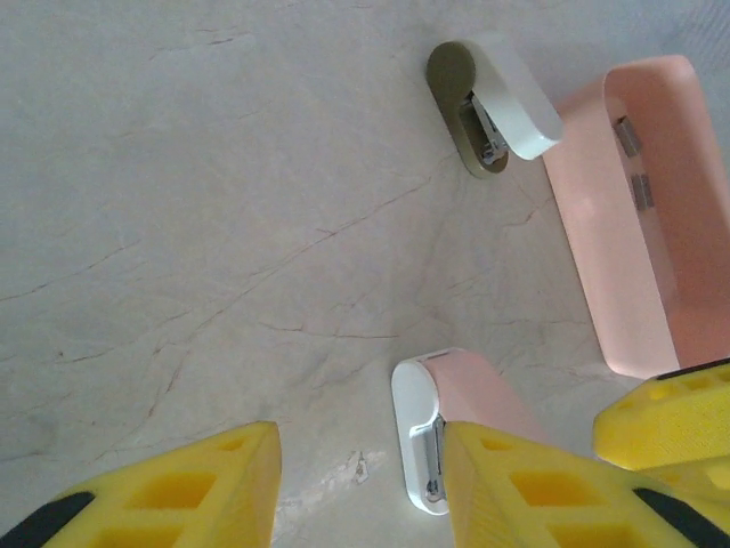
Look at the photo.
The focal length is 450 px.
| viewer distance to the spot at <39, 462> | 12 cm |
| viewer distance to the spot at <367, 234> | 19 cm |
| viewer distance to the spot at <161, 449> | 14 cm |
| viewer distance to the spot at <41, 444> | 12 cm |
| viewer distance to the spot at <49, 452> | 12 cm |
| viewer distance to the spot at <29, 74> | 13 cm |
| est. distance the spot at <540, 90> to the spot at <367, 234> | 10 cm |
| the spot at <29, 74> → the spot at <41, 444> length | 10 cm |
